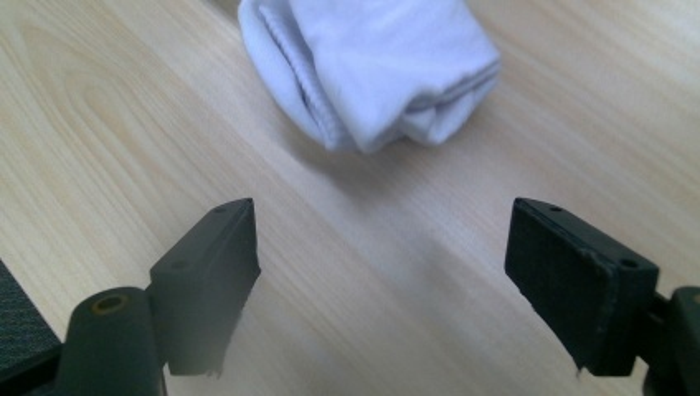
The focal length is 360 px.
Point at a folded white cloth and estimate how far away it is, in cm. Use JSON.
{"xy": [380, 68], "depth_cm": 11.6}
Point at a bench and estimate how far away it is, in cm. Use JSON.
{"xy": [106, 124], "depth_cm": 16.3}
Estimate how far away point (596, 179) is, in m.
0.15
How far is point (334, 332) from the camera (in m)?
0.14
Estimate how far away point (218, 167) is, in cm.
15.7
